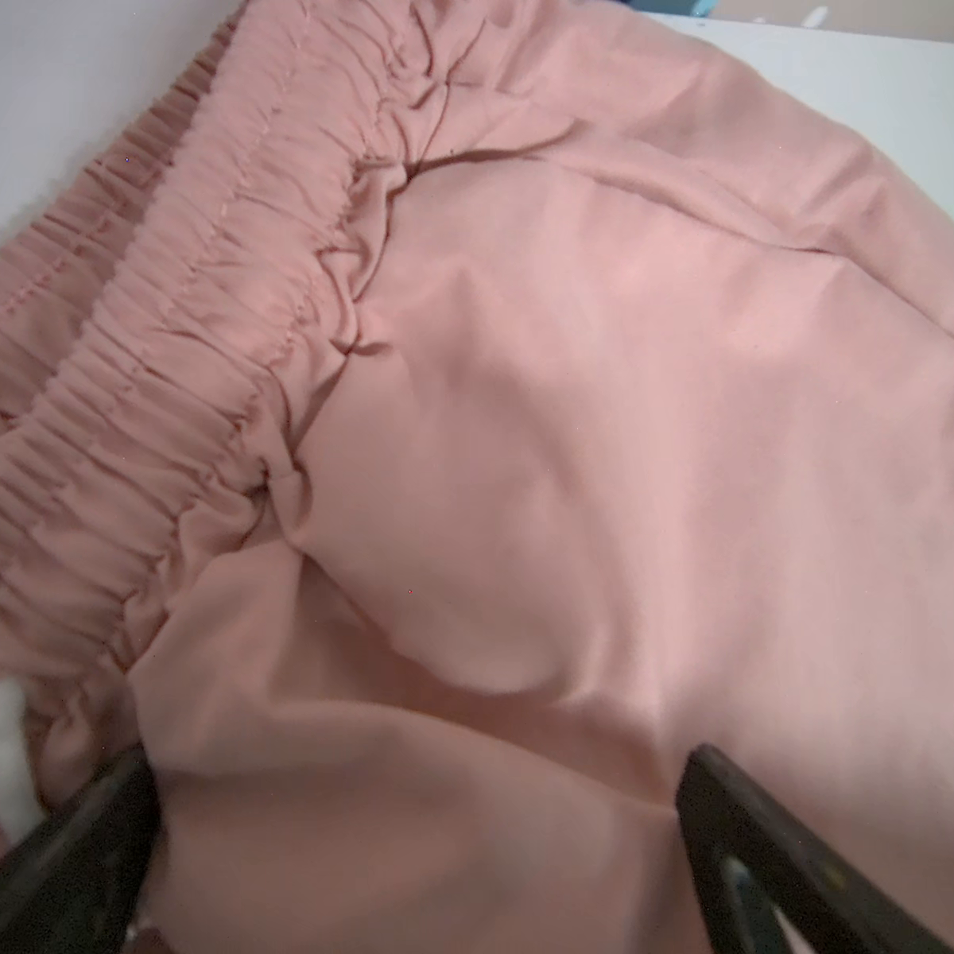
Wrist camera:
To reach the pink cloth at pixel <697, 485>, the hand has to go right.
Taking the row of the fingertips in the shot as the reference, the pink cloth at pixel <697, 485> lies above it.
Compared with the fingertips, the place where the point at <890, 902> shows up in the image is lower.
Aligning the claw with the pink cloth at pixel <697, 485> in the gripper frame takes 7.2 centimeters right and 2.3 centimeters up.
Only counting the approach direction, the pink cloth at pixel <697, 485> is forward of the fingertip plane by 5.5 centimeters.
